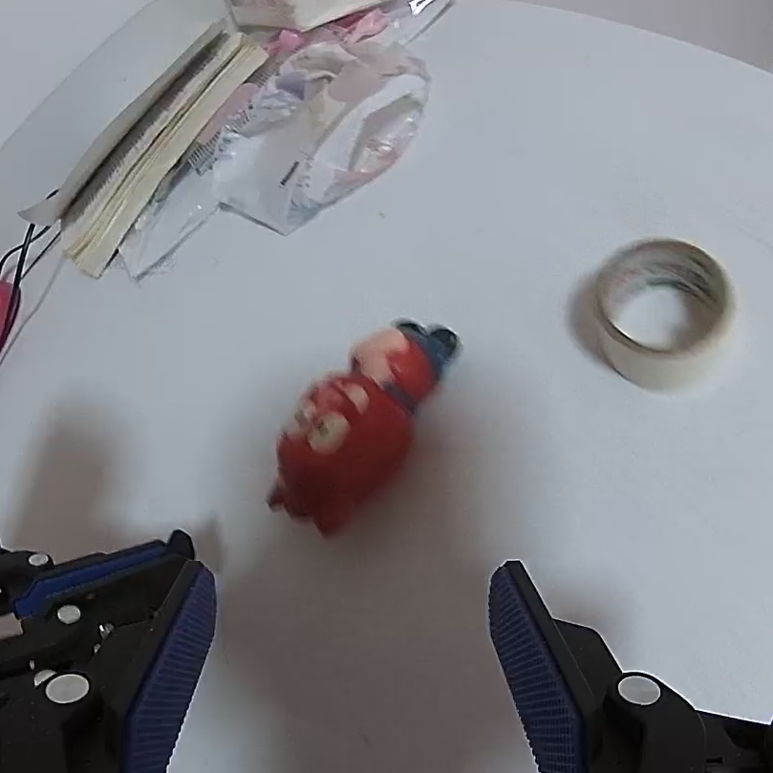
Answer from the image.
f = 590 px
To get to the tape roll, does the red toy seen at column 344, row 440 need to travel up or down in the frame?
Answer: Up
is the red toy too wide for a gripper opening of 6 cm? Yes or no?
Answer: No
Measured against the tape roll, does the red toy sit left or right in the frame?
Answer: Left
